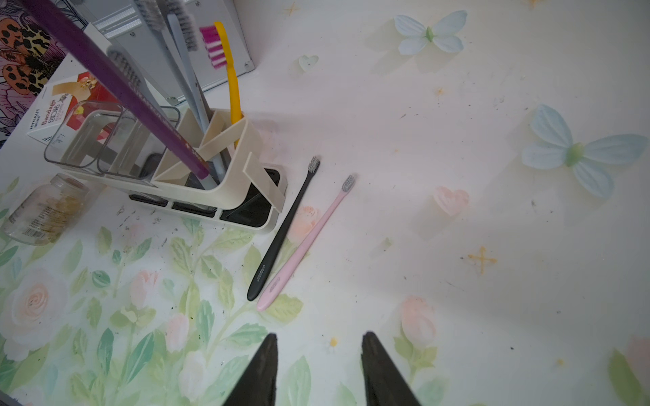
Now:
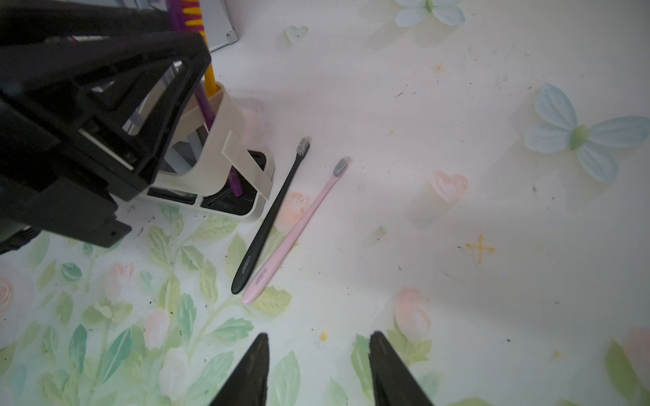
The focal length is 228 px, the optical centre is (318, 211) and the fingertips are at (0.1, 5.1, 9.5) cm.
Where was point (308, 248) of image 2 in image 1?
[319, 258]
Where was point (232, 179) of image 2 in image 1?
[250, 194]
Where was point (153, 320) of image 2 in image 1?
[175, 325]
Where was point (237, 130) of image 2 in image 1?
[256, 151]
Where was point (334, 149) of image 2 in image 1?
[342, 166]
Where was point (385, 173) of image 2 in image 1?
[390, 188]
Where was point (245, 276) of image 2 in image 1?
[260, 284]
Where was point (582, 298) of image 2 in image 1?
[583, 308]
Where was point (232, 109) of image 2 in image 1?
[252, 133]
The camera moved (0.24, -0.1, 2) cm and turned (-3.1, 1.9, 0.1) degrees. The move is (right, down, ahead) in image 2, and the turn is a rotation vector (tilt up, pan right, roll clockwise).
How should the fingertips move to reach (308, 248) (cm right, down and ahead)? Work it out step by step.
Match in image 1: (319, 258)
Lens distortion: small
With the camera's turn undone = (319, 258) rotated by (3.1, -1.9, -0.1) degrees = (312, 245)
Parallax in x = 312 - 308 = 4 px, too small to triangulate
Depth by eye ≈ 25.2 cm
Right of the camera ≈ -1.1 cm
Down from the camera ≈ 3.7 cm
Offset = (right, down, depth) - fingertips = (-1.1, 3.7, 25.2) - (0.1, 5.1, 9.5) = (-1.2, -1.4, 15.7) cm
Is that point where the fingertips would close? no
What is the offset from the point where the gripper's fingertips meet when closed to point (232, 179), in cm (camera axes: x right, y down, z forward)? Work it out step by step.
Match in image 1: (250, 194)
Lens distortion: small
With the camera's turn undone = (250, 194) rotated by (3.1, -1.9, -0.1) degrees = (241, 181)
Parallax in x = 241 - 232 = 9 px, too small to triangulate
Depth by eye ≈ 23.6 cm
Right of the camera ≈ -8.9 cm
Down from the camera ≈ -3.1 cm
Offset = (right, down, depth) - fingertips = (-8.9, -3.1, 23.6) - (0.1, 5.1, 9.5) = (-9.0, -8.2, 14.1) cm
Is that point where the fingertips would close? no
